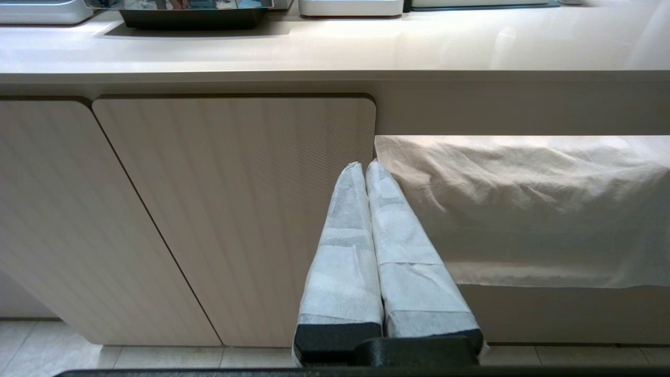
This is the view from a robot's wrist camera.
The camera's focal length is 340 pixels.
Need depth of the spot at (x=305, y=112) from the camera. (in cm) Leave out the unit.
48.8
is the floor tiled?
yes, it is
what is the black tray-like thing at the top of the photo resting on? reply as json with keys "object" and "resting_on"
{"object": "black tray-like thing", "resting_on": "white countertop"}
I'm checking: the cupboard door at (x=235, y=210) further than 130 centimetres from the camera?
No.
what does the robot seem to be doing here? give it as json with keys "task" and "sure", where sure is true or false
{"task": "unclear, the gripper is closed and empty in front of a counter with cupboards", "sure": false}
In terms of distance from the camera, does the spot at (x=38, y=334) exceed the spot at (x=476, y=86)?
Yes.
